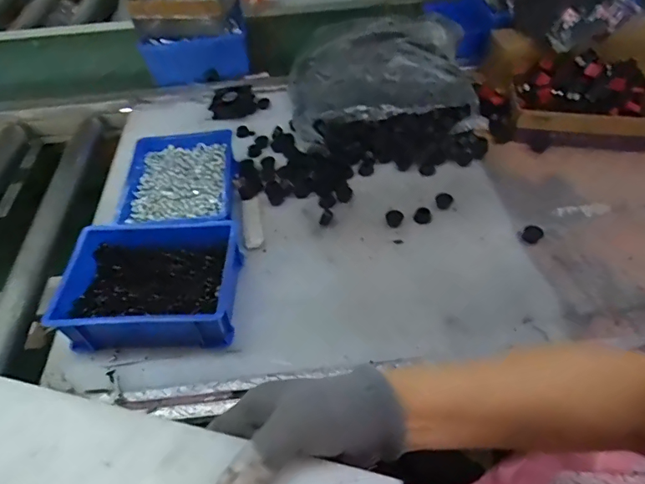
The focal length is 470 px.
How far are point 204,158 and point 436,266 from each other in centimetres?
37.0

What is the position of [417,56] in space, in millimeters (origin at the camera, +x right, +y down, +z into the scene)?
(152, -299, 756)

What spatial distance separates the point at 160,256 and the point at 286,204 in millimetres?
188

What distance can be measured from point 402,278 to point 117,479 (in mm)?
388

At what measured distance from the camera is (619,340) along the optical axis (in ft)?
1.703

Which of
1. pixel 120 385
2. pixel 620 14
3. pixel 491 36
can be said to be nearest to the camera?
pixel 120 385

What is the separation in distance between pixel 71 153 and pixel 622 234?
892mm

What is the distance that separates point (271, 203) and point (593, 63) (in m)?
0.540

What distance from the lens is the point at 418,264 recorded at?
0.596 metres

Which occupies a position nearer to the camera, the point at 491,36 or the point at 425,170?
the point at 425,170

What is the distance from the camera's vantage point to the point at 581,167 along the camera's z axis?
77.1 cm

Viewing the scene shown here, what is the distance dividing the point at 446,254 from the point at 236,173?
332 millimetres

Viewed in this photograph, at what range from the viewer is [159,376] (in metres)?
0.515

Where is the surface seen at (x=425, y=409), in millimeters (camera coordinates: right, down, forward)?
(66, 108, 302)

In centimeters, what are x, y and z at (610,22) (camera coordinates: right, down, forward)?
(44.6, -34.0, 72.8)

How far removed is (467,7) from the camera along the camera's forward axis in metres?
0.841

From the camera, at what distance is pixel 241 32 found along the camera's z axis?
33.99 inches

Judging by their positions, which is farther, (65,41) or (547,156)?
(65,41)

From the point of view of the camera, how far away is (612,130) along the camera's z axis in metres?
0.702

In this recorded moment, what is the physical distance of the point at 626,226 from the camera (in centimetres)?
62.3

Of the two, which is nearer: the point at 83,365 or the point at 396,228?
the point at 83,365

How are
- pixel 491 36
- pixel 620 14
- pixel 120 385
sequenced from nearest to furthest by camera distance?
pixel 120 385, pixel 620 14, pixel 491 36

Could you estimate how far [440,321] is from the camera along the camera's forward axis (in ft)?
1.789
